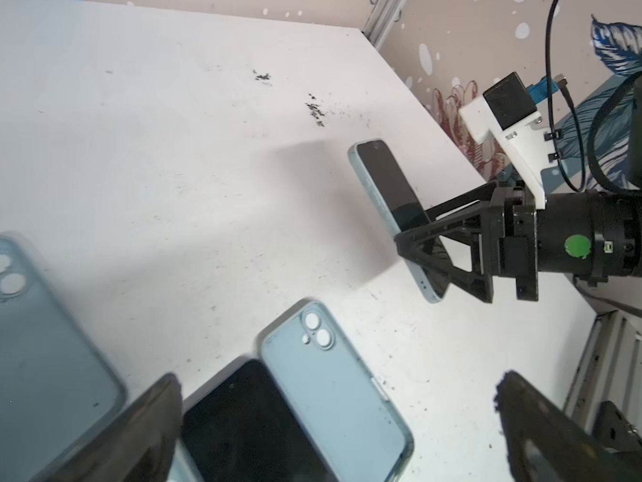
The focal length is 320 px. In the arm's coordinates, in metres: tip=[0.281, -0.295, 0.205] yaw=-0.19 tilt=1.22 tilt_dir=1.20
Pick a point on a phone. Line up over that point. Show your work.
Phone: at (387, 191)
Spot straight below the gripper: (214, 456)
Gap right in the picture ≈ 0.089 m
Gap up in the picture ≈ 0.172 m
Picture right, in the arm's axes = (cos(yaw), sin(yaw)) = (cos(-0.19), sin(-0.19)) = (0.982, -0.189)
Picture up, in the arm's axes = (-sin(yaw), cos(yaw)) = (0.189, 0.982)
Move = gap right × picture right + gap up × picture up = 0.089 × (0.982, -0.189) + 0.172 × (0.189, 0.982) = (0.120, 0.152) m
Target = tip + move = (0.281, -0.295) + (0.120, 0.152) = (0.401, -0.143) m
Length of the move = √(0.120² + 0.152²) = 0.194 m
Lined up before moving (within 0.02 m)? 0.194 ≥ 0.02, so no
